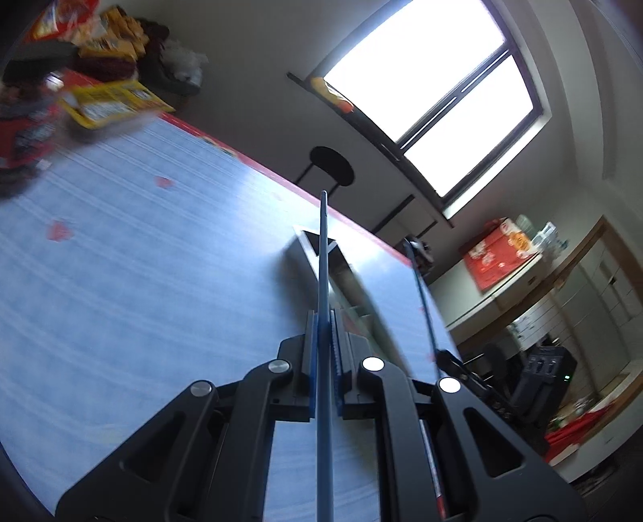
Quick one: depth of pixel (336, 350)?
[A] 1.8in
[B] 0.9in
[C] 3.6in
C
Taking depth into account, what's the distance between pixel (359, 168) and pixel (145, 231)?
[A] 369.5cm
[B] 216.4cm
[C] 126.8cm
C
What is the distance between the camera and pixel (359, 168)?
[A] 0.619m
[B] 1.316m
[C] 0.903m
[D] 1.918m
B
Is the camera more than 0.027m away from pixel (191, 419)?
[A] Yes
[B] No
A
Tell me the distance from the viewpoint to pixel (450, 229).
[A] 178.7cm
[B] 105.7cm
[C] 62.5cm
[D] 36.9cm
A
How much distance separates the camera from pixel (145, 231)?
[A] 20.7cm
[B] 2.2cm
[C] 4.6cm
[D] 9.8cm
A
